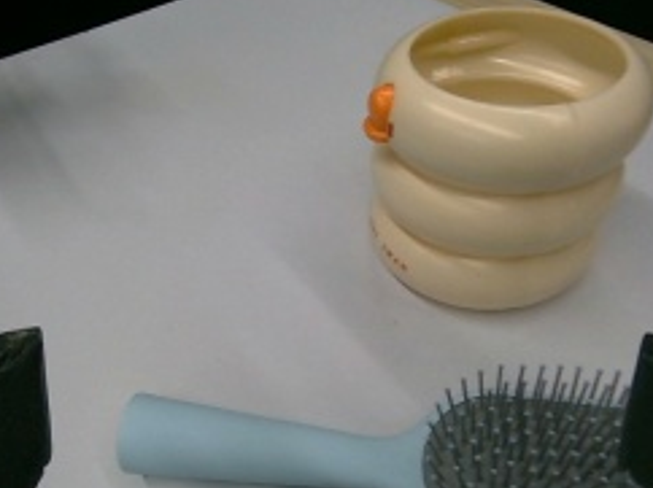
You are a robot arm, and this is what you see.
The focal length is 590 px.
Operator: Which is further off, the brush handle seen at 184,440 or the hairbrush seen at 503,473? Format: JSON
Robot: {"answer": "brush handle"}
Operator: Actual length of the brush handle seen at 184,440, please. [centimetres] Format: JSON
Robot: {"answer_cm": 9.9}
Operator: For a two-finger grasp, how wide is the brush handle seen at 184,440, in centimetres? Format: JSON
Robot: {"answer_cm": 2.3}
